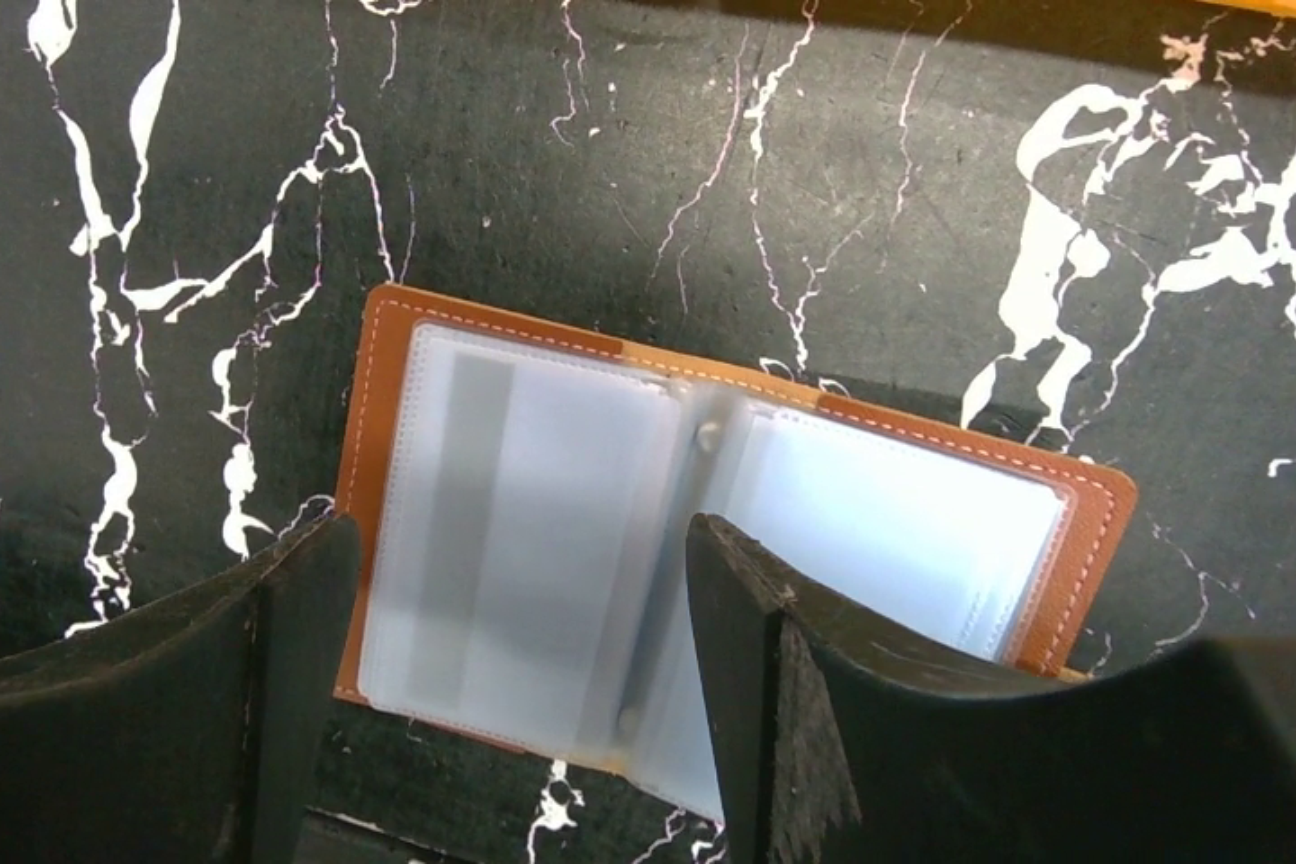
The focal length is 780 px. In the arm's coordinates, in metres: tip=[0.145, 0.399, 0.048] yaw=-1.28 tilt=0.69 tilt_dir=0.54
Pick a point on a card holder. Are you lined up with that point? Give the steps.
Card holder: pixel (548, 440)
Spot straight below the gripper: (541, 498)
Gap right in the picture ≈ 0.002 m
Gap up in the picture ≈ 0.013 m
Picture right, in the arm's axes = (cos(yaw), sin(yaw)) = (cos(-1.28), sin(-1.28)) = (0.287, -0.958)
Picture up, in the arm's axes = (-sin(yaw), cos(yaw)) = (0.958, 0.287)
Move = gap right · picture right + gap up · picture up = 0.002 · (0.287, -0.958) + 0.013 · (0.958, 0.287) = (0.013, 0.002) m
Target = tip + move = (0.145, 0.399) + (0.013, 0.002) = (0.158, 0.401) m
Length of the move = √(0.013² + 0.002²) = 0.013 m
Lined up (within 0.02 m)? 0.013 < 0.02, so yes
